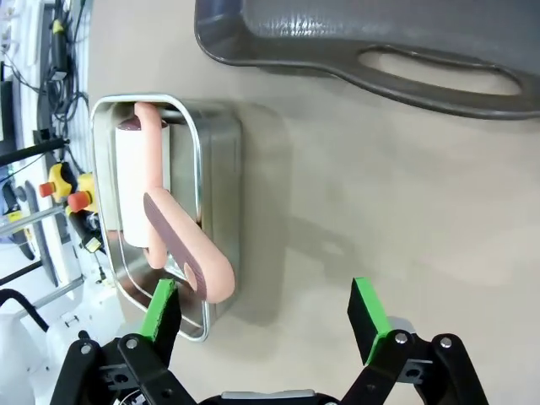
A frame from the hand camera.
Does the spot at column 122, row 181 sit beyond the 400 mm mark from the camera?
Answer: no
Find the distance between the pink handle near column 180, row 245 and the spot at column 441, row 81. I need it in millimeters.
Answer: about 161 mm
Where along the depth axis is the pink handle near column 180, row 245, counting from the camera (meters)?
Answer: about 0.152 m
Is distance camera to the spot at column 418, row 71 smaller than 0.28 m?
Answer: yes
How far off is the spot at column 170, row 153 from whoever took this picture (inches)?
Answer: about 9.8 in
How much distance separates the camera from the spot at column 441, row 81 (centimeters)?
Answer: about 13.3 cm
